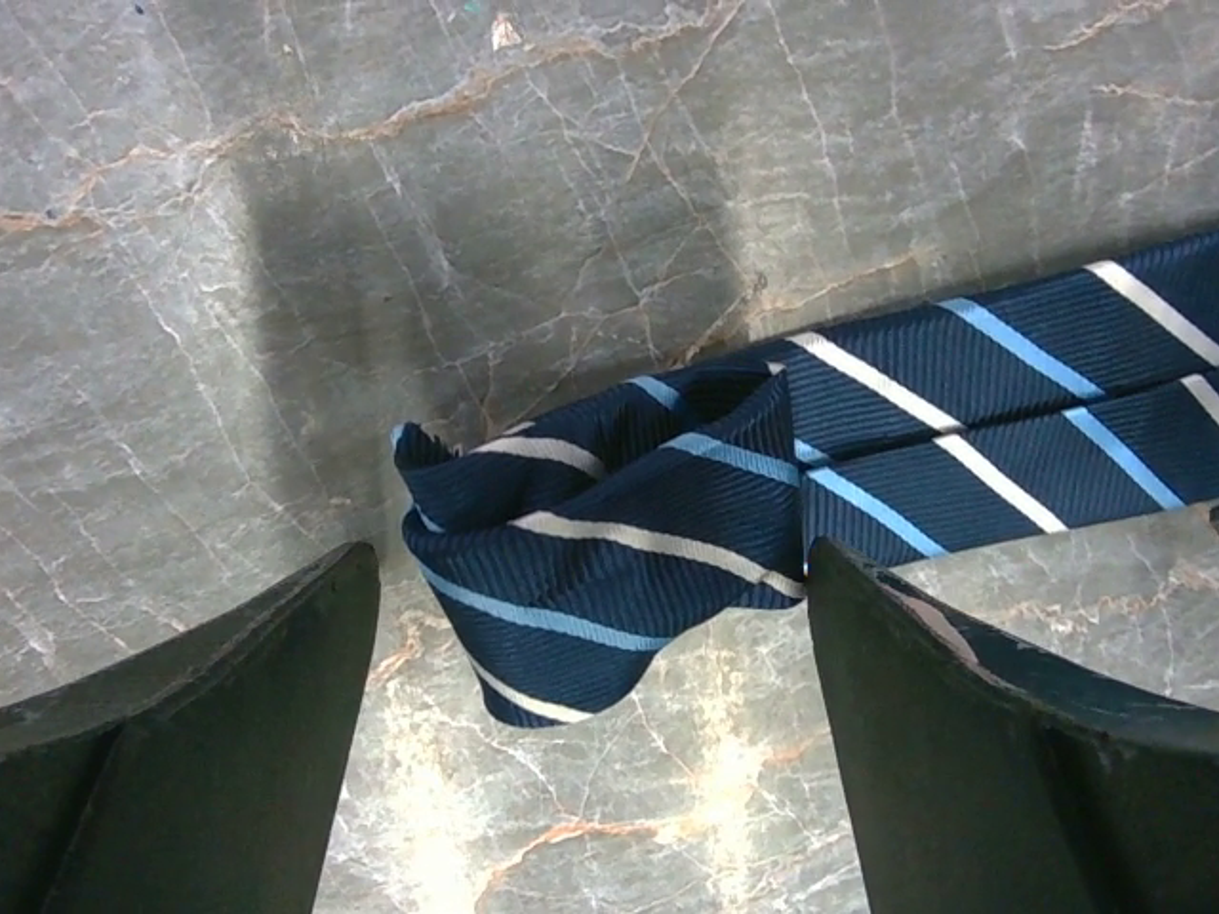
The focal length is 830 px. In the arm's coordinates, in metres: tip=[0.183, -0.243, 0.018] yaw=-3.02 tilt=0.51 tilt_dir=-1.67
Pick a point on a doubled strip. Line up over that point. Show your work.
Doubled strip: at (1134, 290)
Going straight down, the gripper lands at: (588, 561)
Offset right in the picture ≈ 0.098 m
Offset up in the picture ≈ 0.046 m
Picture right, in the arm's axes = (cos(yaw), sin(yaw)) = (cos(-3.02), sin(-3.02)) = (-0.993, -0.121)
Picture up, in the arm's axes = (-sin(yaw), cos(yaw)) = (0.121, -0.993)
Move = offset right × picture right + offset up × picture up = 0.098 × (-0.993, -0.121) + 0.046 × (0.121, -0.993) = (-0.092, -0.058) m
New position = tip + move = (0.183, -0.243) + (-0.092, -0.058) = (0.091, -0.301) m
Length of the move = √((-0.092)² + (-0.058)²) = 0.109 m
Lined up before moving (within 0.02 m)? 0.109 ≥ 0.02, so no
